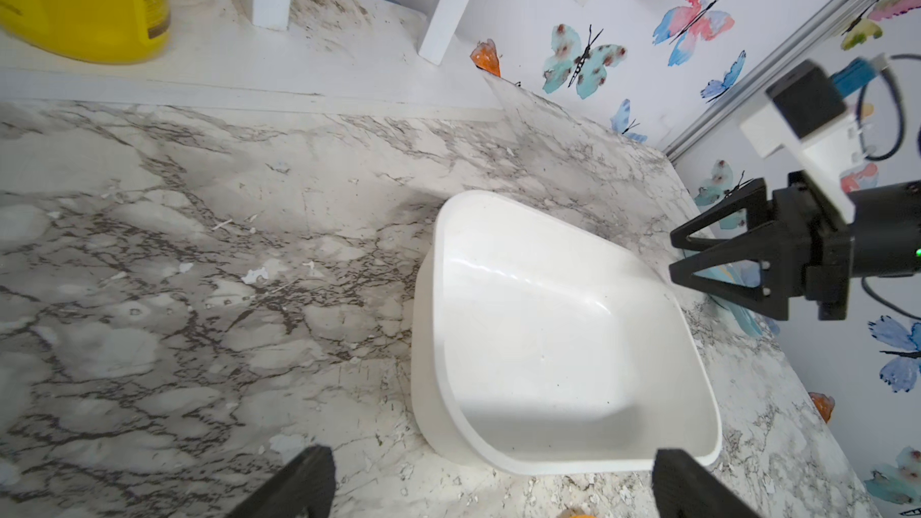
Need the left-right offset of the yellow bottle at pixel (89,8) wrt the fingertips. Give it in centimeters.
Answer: 18.8 cm left.
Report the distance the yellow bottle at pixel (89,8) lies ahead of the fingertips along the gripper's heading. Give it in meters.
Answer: 0.132 m.
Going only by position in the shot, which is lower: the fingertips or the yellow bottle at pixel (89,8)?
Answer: The fingertips.
